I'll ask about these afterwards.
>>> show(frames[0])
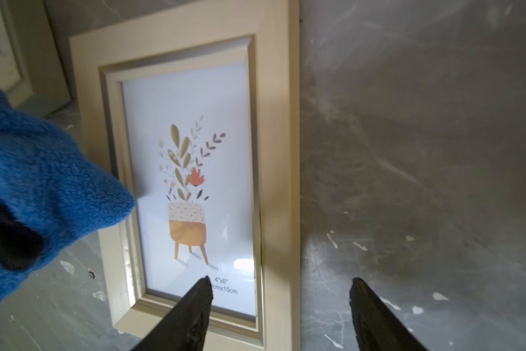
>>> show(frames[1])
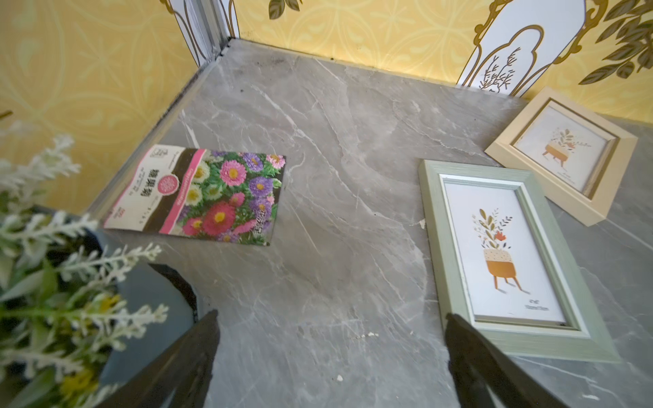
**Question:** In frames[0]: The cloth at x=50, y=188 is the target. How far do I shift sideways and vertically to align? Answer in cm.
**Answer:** Left 11.2 centimetres, then up 3.9 centimetres.

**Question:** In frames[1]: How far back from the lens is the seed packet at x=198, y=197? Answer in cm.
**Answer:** ~26.0 centimetres.

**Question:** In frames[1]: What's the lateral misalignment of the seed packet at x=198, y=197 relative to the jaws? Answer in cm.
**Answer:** Left 14.7 centimetres.

